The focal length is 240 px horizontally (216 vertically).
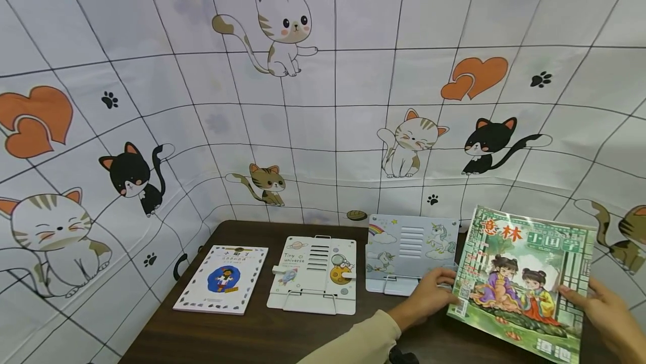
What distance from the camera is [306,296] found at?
1.930 feet

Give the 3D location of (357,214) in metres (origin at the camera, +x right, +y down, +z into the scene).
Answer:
(0.094, 0.108, 0.733)

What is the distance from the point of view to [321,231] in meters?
0.780

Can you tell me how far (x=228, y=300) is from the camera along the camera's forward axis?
581 mm

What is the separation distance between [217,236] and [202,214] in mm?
95

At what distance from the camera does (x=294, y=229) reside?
2.597 feet

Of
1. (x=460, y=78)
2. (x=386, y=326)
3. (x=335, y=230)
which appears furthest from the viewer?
(x=335, y=230)

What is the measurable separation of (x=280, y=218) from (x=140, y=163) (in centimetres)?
42.0

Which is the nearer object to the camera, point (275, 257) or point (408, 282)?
point (408, 282)

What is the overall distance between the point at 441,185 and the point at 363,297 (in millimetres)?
381

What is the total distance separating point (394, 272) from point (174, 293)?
0.551m

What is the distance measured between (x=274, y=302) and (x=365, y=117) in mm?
529

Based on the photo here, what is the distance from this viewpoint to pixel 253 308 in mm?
570

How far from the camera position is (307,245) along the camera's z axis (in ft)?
2.343

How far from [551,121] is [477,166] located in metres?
0.178

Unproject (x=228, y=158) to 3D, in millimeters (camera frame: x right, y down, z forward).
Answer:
(-280, -75, 698)

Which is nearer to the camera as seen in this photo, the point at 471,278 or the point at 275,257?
the point at 471,278

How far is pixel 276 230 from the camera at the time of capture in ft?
2.609

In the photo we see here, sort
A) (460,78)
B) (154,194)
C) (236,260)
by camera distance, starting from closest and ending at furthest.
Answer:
(460,78) < (154,194) < (236,260)

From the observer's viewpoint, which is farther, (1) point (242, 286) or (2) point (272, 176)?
(2) point (272, 176)

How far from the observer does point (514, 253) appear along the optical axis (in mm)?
524

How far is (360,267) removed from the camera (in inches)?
24.82

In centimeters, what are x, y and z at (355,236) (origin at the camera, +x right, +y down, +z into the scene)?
(8.9, 18.3, 73.9)
